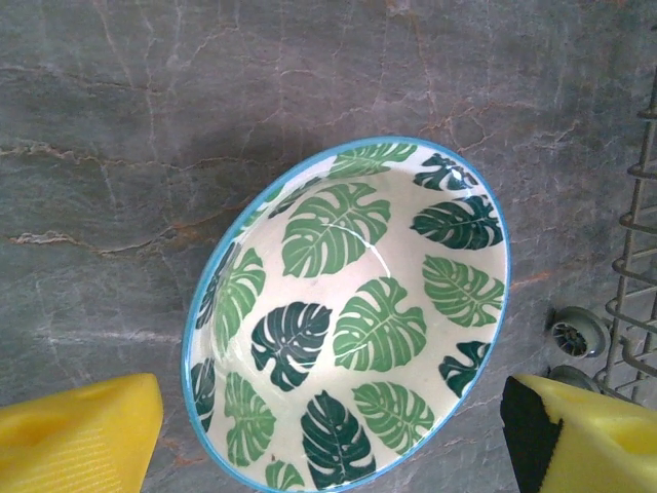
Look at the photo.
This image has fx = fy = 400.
> How far does pixel [341, 138] lie from the point of view of this shot in meters?
0.165 m
> Pixel [39, 273] and the leaf-patterned bowl located at [354, 319]: which of them is farther from the lens?
The leaf-patterned bowl located at [354, 319]
> Does pixel [386, 343] fall at a range of less than 0.077 m from the camera? Yes or no?
No
> Distance of pixel [301, 379] from the lens in meters?
0.168 m
